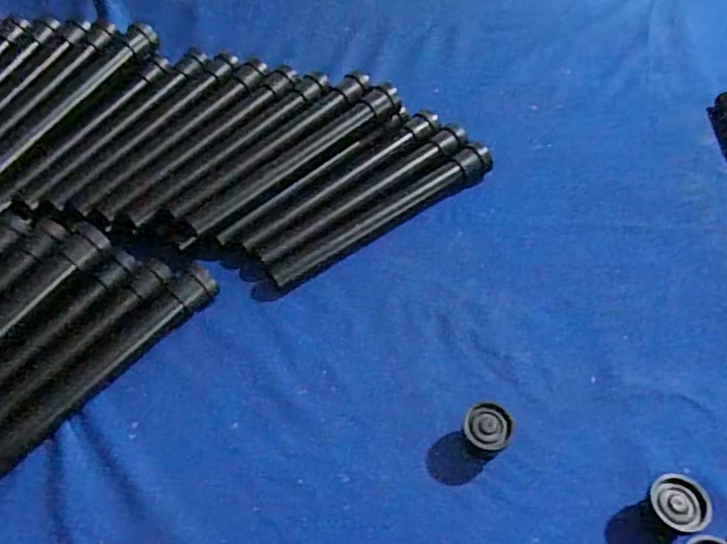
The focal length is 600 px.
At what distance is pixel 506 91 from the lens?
2.219ft

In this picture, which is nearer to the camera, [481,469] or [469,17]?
[481,469]

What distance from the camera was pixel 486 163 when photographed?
582mm

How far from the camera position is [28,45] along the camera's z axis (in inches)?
25.36

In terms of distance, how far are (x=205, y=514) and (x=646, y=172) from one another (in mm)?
504

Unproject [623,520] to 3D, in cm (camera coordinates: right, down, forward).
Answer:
(17.5, 16.7, 40.2)

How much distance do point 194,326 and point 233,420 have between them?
9.1cm

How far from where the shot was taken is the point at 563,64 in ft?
2.319

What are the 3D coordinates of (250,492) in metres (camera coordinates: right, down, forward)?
(-0.080, 0.157, 0.426)

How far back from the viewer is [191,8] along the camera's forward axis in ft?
2.757

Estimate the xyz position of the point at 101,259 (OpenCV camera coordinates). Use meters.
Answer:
(-0.225, -0.011, 0.512)

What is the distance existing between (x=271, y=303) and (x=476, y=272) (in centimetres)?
18.2

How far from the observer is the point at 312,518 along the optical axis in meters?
0.410

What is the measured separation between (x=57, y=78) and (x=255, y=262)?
305 millimetres

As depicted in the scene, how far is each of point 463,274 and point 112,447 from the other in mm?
316

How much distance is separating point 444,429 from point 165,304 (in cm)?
25.3

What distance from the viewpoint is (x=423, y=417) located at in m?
0.454

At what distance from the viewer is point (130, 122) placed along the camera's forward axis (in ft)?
2.030

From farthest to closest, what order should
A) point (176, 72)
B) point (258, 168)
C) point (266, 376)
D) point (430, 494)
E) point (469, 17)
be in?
point (469, 17), point (176, 72), point (258, 168), point (266, 376), point (430, 494)

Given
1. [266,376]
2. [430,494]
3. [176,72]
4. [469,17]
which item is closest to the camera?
[430,494]

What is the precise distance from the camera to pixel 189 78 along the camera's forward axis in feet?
2.105

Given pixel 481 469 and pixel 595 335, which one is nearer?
pixel 481 469

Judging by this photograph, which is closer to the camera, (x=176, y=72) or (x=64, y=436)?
(x=64, y=436)
